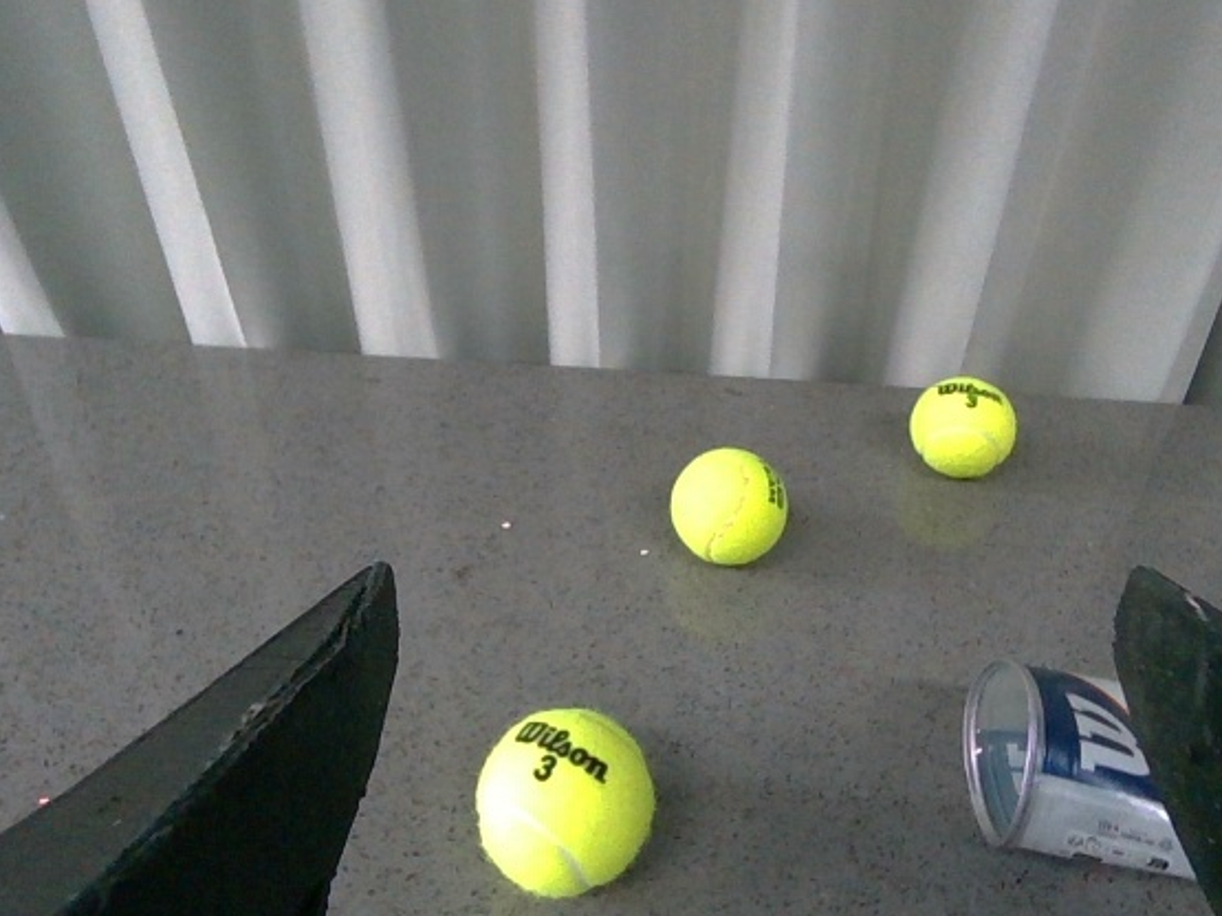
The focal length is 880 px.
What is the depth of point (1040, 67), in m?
0.574
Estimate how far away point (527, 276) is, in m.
0.692
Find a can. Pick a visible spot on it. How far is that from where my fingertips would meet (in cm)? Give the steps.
Where the fingertips would meet: pixel (745, 603), depth ~ 10.2 cm
Can: pixel (1053, 758), depth ~ 32.9 cm
Forward = object depth - fingertip depth = 32.9 - 10.2 = 22.7 cm
Right of the fingertips ~ 13.6 cm
Down from the fingertips ~ 10.7 cm
Distance = sqrt(forward**2 + right**2 + down**2) = sqrt(22.7**2 + 13.6**2 + 10.7**2) = 28.5 cm
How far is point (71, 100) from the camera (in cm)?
62.7
